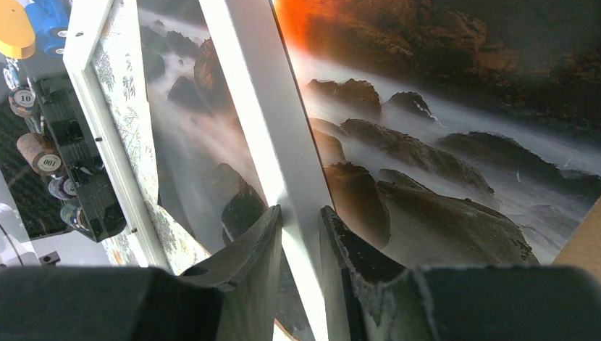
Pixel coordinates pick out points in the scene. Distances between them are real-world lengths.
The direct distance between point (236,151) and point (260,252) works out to 12.8 cm.
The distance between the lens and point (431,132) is 11.3 cm.
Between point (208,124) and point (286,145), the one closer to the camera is point (286,145).
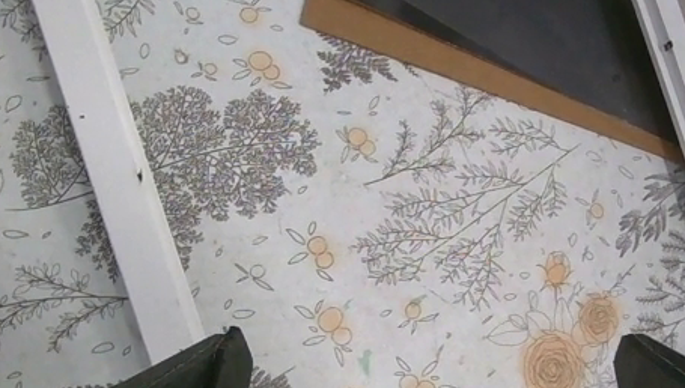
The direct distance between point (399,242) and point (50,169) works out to 16.1 cm.
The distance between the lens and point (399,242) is 33.4 cm.
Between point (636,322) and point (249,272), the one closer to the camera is point (249,272).
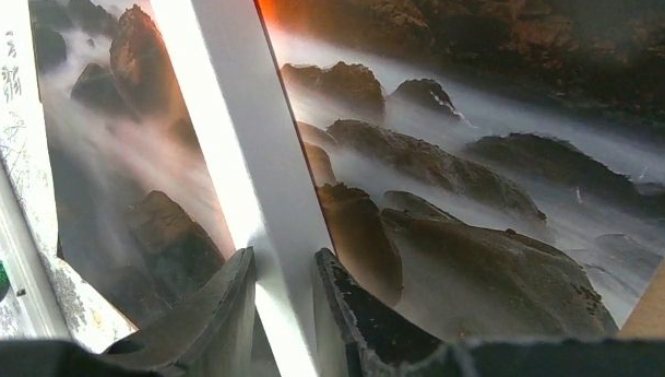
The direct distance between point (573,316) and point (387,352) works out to 6.9 cm.
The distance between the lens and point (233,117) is 14.3 cm.
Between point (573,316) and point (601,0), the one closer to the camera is point (601,0).
